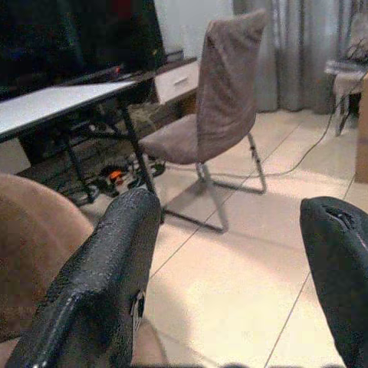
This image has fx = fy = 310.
What's the depth to the grey chair at pixel (216,122)? Answer in a sentence.
Answer:
The grey chair at pixel (216,122) sits 46.1 in from the camera.
What's the camera depth reading for pixel (227,133)? Answer in a sentence.
Answer:
The picture puts pixel (227,133) at a depth of 48.4 in.
what's the real distance the grey chair at pixel (216,122) to pixel (338,255)
Answer in a sentence.
Answer:
From the grey chair at pixel (216,122) to pixel (338,255) it is 44.4 in.
Assess if pixel (340,211) is at a larger distance from the camera than pixel (221,139).
Answer:
No
Distance, pixel (221,139) to pixel (236,24)? Answer in a sentence.
Answer:
distance from pixel (221,139) to pixel (236,24) is roughly 16.2 in
Depth of pixel (338,255) from the viewer? Answer in a sentence.
Answer:
The camera is separated from pixel (338,255) by 2.9 in.
Work out how far pixel (351,209) is from the camera's viewpoint. Answer in a sentence.
Answer:
Pixel (351,209) is at a depth of 3.1 in.
For this image, determine the depth of pixel (324,304). Answer in a sentence.
Answer:
The depth of pixel (324,304) is 3.4 in.
